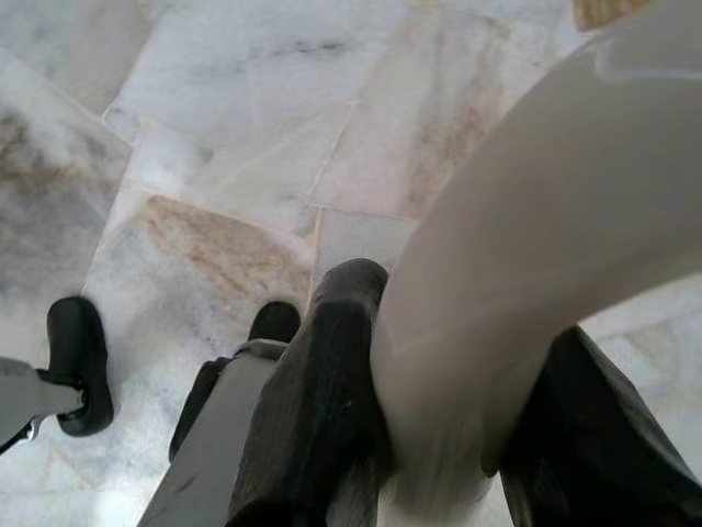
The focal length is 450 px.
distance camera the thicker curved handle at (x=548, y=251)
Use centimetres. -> 6.6 centimetres
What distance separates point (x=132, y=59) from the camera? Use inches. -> 24.5 inches
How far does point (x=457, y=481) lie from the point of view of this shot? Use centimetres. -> 6.8 centimetres
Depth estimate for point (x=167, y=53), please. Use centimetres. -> 62.6 centimetres
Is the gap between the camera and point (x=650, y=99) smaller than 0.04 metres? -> Nope
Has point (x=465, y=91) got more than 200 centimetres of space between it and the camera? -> Nope
